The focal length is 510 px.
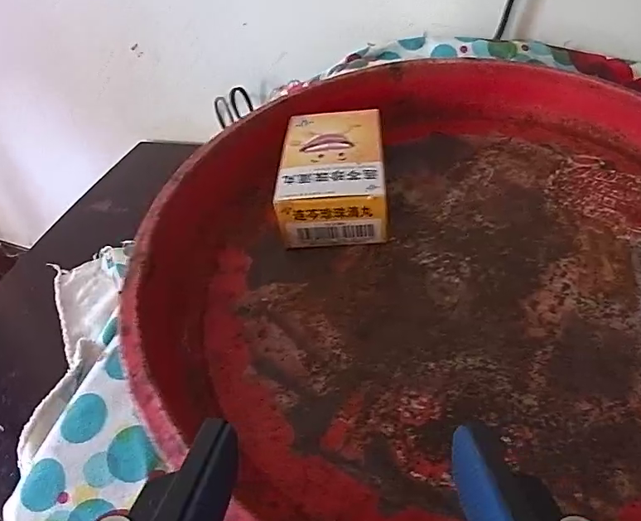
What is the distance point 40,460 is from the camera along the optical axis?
0.18 m

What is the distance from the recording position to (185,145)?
647 mm

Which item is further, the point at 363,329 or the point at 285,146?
the point at 285,146

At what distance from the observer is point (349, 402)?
0.18 metres

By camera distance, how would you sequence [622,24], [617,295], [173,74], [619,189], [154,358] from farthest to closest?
[173,74], [622,24], [619,189], [617,295], [154,358]

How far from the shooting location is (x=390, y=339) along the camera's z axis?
20.3cm

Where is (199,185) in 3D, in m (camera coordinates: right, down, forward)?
(-0.062, -0.038, 0.252)

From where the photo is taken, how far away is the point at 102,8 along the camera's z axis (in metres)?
0.56

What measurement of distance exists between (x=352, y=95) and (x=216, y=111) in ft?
1.10

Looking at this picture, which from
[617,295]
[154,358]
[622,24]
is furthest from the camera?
[622,24]

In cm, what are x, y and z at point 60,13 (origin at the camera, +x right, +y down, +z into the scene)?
(-36.6, -35.0, 58.8)

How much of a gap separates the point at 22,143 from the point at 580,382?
995mm

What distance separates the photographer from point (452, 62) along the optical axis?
0.30 meters

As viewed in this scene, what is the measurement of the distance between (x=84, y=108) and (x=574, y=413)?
0.77m

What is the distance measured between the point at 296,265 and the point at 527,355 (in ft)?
0.37

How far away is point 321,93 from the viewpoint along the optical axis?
303 mm

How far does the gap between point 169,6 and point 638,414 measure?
591mm

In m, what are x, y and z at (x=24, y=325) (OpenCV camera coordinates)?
(-0.301, 0.062, 0.451)

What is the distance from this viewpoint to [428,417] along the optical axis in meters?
0.17

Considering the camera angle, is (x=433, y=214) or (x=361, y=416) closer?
(x=361, y=416)

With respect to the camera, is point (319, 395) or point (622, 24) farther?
point (622, 24)

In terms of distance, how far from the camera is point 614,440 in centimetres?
15.4

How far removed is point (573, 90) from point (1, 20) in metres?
0.82
